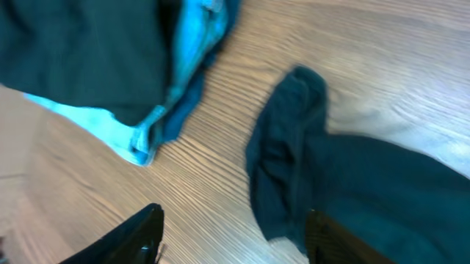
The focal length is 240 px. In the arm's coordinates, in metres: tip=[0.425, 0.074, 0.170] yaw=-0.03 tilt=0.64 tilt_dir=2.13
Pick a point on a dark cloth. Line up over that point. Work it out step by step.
Dark cloth: at (85, 58)
Spot straight below the gripper: (297, 174)
Error right in the image ≈ -0.206 m
Error up in the image ≈ 0.121 m
Image right, in the arm's axes = (cos(yaw), sin(yaw)) = (cos(-0.03), sin(-0.03)) = (1.000, -0.030)
Image up, in the arm's axes = (-sin(yaw), cos(yaw)) = (0.030, 1.000)
Move = error right × image right + error up × image up = -0.206 × (1.000, -0.030) + 0.121 × (0.030, 1.000) = (-0.202, 0.127) m
Target = tip + move = (0.425, 0.074) + (-0.202, 0.127) = (0.223, 0.201) m
Length of the move = √((-0.202)² + 0.127²) = 0.239 m
Lined up to begin with (within 0.02 m)? 0.239 ≥ 0.02, so no
